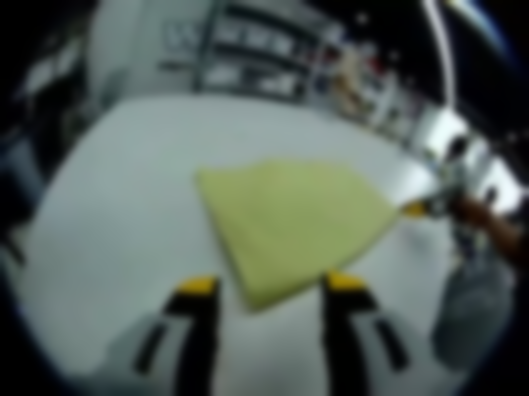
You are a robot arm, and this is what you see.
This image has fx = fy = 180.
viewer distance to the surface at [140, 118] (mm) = 397
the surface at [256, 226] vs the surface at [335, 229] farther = surface at [335, 229]
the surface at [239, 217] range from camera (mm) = 208
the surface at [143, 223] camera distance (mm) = 168
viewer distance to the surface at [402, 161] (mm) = 868
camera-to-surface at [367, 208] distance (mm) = 304
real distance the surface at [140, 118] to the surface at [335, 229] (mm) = 600
